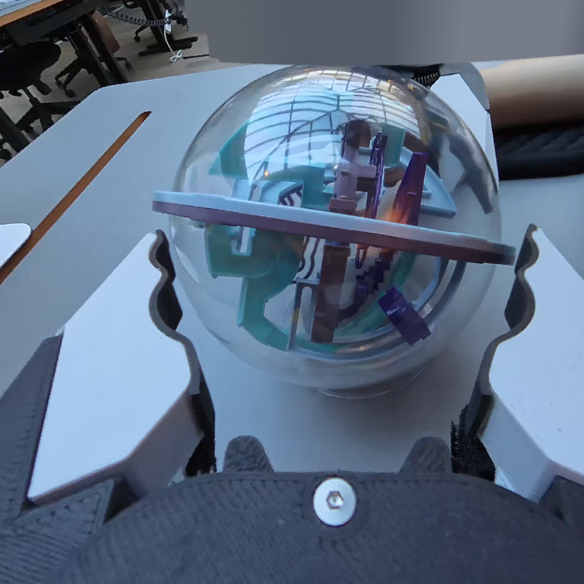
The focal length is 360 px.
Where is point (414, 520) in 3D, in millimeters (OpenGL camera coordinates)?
(17, -30, -50)

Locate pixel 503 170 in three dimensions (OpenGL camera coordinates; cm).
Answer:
(19.8, 11.4, -29.7)

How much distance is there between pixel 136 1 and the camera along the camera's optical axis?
3.32 metres

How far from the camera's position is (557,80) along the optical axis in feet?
0.93

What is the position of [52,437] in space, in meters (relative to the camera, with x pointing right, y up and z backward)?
(-0.039, -0.024, -0.073)

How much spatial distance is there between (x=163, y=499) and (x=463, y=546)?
0.04 metres

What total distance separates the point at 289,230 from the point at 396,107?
67mm

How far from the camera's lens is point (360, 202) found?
11.6 cm

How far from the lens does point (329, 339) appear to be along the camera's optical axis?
0.429 ft

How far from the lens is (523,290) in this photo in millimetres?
86

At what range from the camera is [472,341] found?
0.22 meters

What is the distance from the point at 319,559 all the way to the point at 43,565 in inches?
1.46

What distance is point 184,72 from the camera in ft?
10.38

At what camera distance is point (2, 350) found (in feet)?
1.08

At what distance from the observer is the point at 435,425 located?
203 mm
